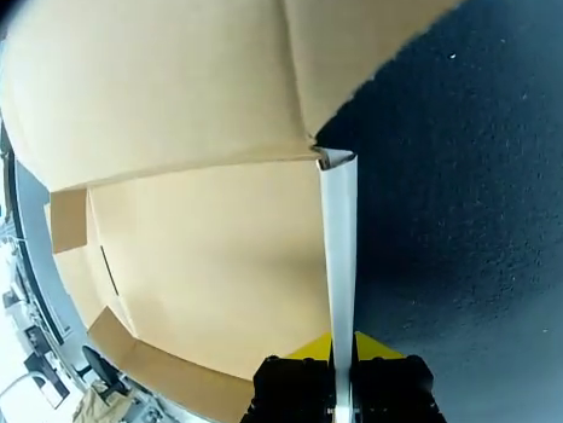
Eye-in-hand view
Depth of the point at (549,322) from the viewer? Report lengths in inches. Return JSON.
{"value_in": 2.5}
At what distance from the camera does the point at (297,79) appear? Report lengths in inches. Return JSON.
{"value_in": 3.3}
The point at (203,250) is how far from the camera? Report lengths in inches. Return JSON.
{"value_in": 4.8}
